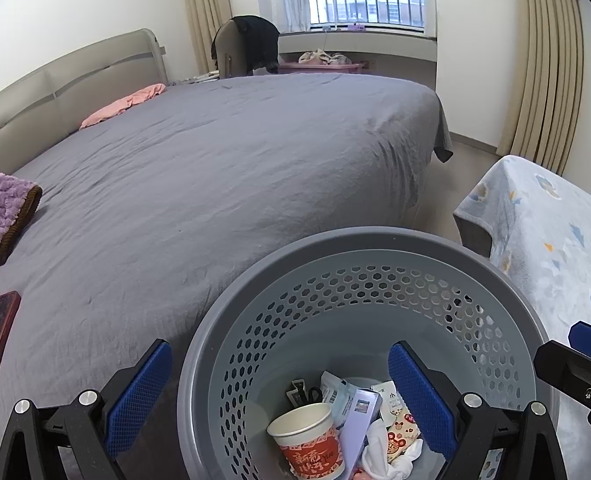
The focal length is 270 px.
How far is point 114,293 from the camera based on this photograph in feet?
0.603

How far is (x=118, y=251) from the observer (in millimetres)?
220

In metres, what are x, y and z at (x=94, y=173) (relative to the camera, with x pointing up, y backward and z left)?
(0.147, -0.421, 0.400)

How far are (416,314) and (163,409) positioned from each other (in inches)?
10.09

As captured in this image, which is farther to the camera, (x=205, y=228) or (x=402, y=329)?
(x=402, y=329)

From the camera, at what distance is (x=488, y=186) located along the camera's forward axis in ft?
1.536

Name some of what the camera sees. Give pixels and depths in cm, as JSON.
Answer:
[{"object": "crumpled white tissue", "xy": [383, 456], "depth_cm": 23.2}, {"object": "grey perforated waste bin", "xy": [368, 243], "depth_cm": 23.2}, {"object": "red-printed paper cup", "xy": [310, 442], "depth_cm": 20.7}, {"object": "pale purple box", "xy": [353, 439], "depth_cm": 25.4}, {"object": "grey sheet", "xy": [216, 183], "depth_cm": 29.8}]

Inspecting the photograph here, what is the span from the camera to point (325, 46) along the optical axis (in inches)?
74.08

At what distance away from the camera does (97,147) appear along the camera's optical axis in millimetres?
617

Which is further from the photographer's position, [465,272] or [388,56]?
[388,56]

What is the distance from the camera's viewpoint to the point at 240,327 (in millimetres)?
198

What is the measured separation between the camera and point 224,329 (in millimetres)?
178

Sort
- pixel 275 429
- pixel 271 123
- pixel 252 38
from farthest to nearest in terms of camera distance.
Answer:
pixel 252 38
pixel 271 123
pixel 275 429

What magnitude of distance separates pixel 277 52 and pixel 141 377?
2087 mm

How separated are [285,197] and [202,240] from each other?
101mm

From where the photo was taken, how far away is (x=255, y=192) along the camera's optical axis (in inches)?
11.15

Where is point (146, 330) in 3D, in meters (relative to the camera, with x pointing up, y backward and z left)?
(-0.065, -0.168, 0.110)

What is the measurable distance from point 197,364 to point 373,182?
0.362 metres
